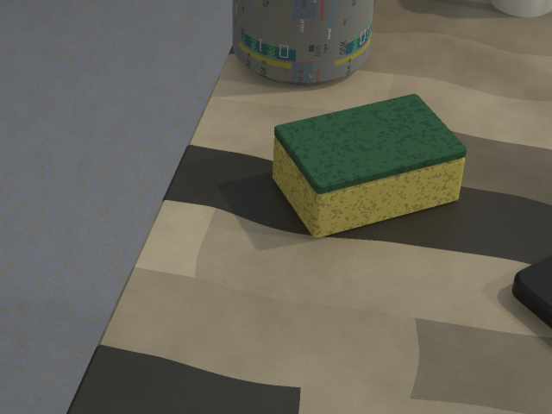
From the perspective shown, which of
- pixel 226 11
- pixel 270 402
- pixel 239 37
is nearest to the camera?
pixel 270 402

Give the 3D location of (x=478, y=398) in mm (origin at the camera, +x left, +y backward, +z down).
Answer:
(-92, -516, 87)

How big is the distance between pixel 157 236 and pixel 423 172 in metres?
0.144

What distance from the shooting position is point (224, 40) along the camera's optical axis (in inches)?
84.83

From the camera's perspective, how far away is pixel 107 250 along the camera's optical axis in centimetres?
169.1

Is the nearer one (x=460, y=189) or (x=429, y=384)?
(x=429, y=384)

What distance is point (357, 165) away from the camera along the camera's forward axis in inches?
23.11

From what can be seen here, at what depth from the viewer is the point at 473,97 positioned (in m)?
0.703

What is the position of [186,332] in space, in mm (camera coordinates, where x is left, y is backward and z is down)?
(43, -542, 60)

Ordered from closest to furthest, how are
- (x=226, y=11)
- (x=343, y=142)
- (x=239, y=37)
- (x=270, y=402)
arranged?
(x=270, y=402), (x=343, y=142), (x=239, y=37), (x=226, y=11)

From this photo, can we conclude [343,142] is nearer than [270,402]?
No

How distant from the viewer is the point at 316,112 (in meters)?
0.686

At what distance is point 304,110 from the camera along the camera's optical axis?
68.7 cm

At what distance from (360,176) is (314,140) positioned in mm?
38

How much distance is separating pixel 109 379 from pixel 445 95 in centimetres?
29.9

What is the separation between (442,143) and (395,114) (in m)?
0.035

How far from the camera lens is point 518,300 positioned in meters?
0.562

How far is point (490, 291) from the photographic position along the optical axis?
1.869 ft

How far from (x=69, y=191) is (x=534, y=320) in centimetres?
132.2

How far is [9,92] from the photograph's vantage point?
2.002 metres

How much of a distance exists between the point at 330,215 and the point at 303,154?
3.5cm

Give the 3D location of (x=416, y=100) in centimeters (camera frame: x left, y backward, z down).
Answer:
(-7.8, -63.4, -6.0)
